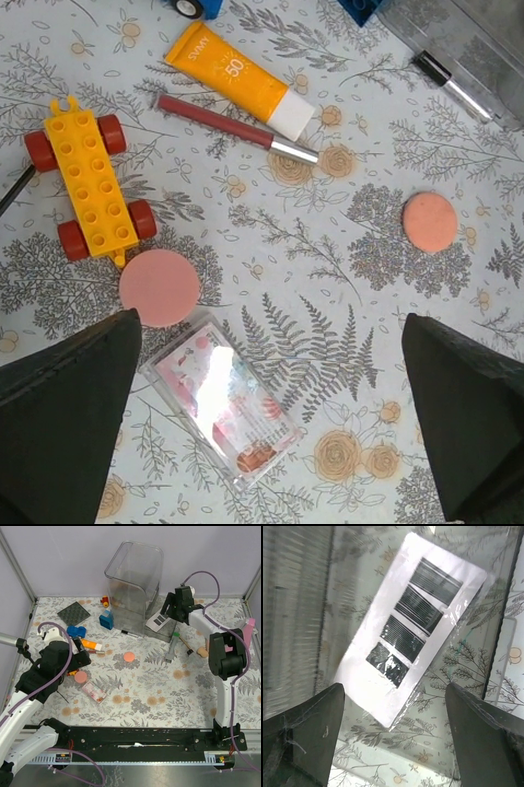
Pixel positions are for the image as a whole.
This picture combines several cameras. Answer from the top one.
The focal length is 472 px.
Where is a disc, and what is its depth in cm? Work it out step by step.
Location: (158, 287)
Edges: (128, 260), (190, 312)
Span in pixels = √((190 - 128)² + (312 - 260)²) = 81 px
Actual span ≈ 5.6 cm
Depth = focal length · actual span / span in pixels = 472 · 5.6 / 81 = 32.6 cm
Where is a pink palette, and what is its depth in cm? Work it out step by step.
Location: (222, 400)
Edges: (175, 340), (274, 465)
Span in pixels = √((274 - 175)² + (465 - 340)²) = 159 px
Actual span ≈ 11.7 cm
Depth = focal length · actual span / span in pixels = 472 · 11.7 / 159 = 34.7 cm
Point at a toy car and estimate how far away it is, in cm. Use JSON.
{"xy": [86, 180], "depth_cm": 30.7}
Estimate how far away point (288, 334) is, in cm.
36.8
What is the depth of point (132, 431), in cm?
32.8
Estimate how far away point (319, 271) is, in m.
0.380
